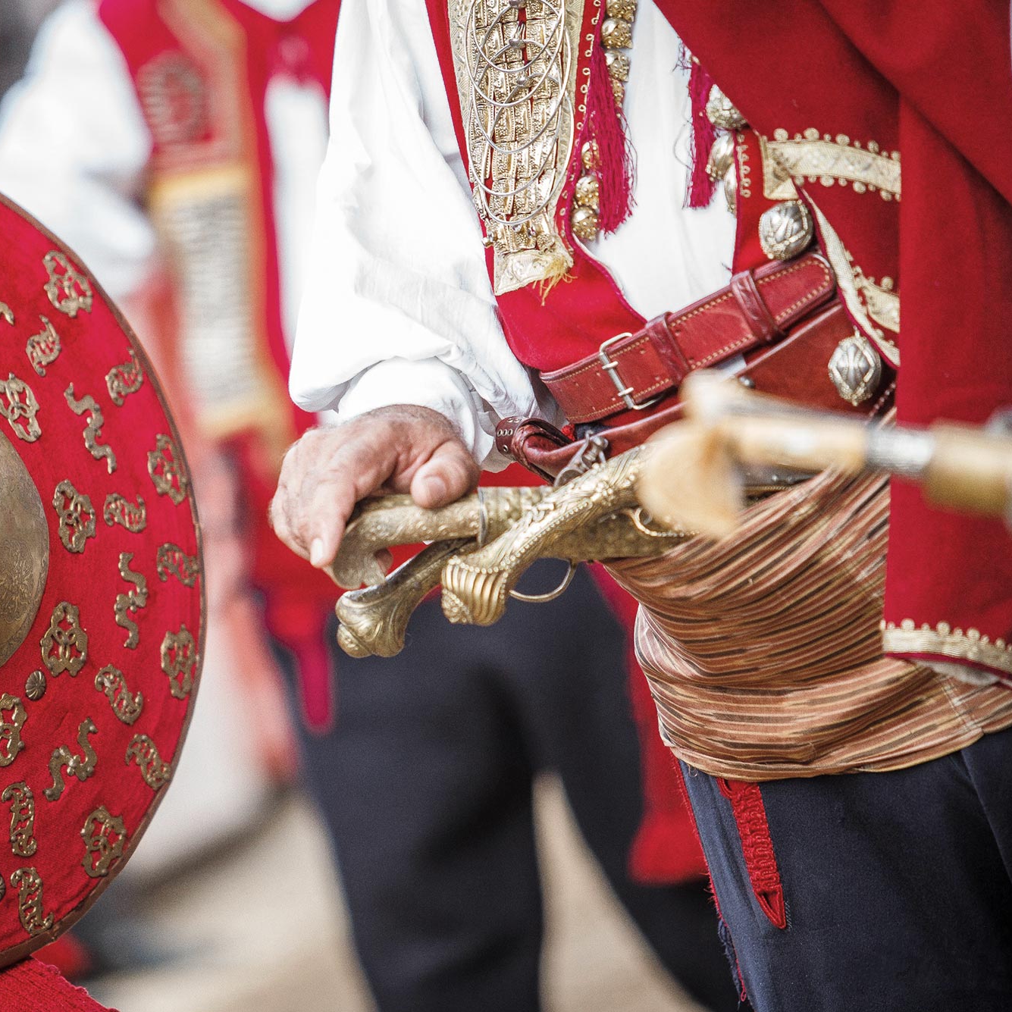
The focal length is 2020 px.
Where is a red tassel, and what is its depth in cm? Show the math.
Location: (608, 142)
Opposite edges: (597, 33), (615, 229)
Size in pixels = √((615 - 597)² + (229 - 33)²) = 197 px
Actual size ≈ 10.6 cm
Depth = focal length × actual size / size in pixels = 2020 × 10.6 / 197 = 108.7 cm
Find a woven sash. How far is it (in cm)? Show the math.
Location: (796, 647)
Opposite edges: (617, 562), (1008, 726)
Size in pixels = √((1008 - 617)² + (726 - 562)²) = 424 px
Actual size ≈ 22.0 cm
Depth = focal length × actual size / size in pixels = 2020 × 22.0 / 424 = 104.8 cm
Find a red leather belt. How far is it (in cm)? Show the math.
Location: (720, 341)
Opposite edges: (496, 447), (841, 311)
Size in pixels = √((841 - 496)² + (447 - 311)²) = 371 px
Actual size ≈ 19.2 cm
Depth = focal length × actual size / size in pixels = 2020 × 19.2 / 371 = 104.5 cm
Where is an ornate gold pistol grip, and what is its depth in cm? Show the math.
Location: (421, 527)
Opposite edges: (333, 558), (547, 490)
Size in pixels = √((547 - 333)² + (558 - 490)²) = 225 px
Actual size ≈ 11.3 cm
Depth = focal length × actual size / size in pixels = 2020 × 11.3 / 225 = 101.4 cm
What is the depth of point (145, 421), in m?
1.26
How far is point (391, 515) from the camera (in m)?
1.02
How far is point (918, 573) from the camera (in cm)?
94.4
